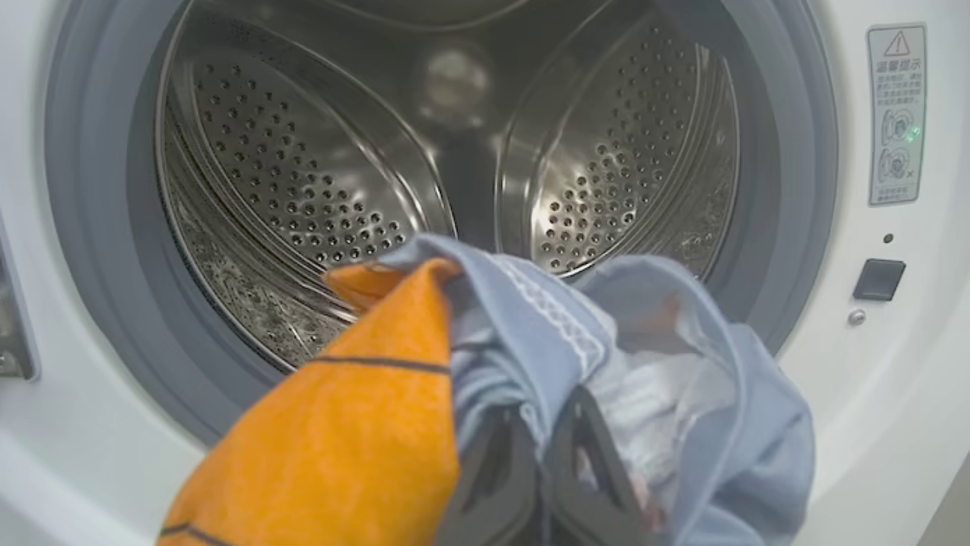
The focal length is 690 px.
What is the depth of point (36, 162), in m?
0.25
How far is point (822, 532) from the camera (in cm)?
40.0
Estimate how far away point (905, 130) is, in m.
0.31
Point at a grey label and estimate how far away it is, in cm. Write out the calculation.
Location: (898, 112)
Opposite edges: (897, 25), (897, 204)
Span in the image = 204 - 25 = 179 px
Actual span: about 8.2 cm
Depth = focal length * actual span / span in the image = 690 * 8.2 / 179 = 31.6 cm
